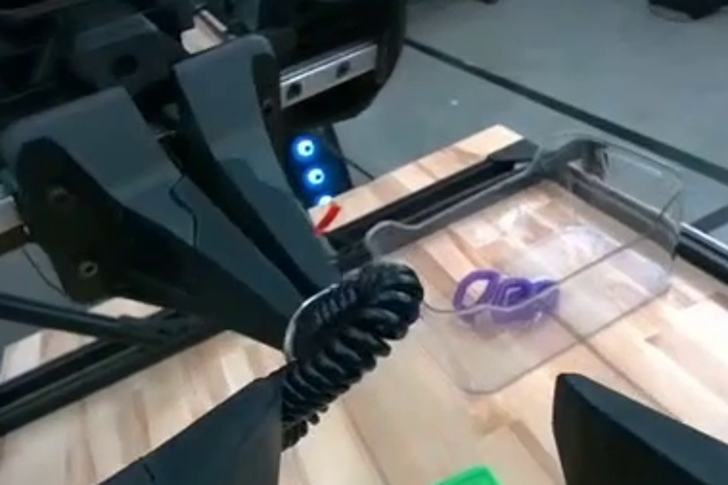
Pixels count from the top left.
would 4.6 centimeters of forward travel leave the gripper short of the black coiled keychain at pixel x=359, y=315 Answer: No.
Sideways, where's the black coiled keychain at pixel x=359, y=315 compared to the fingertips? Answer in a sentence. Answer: The arm's lateral step to align the jaws with the black coiled keychain at pixel x=359, y=315 is 1.3 centimeters left.
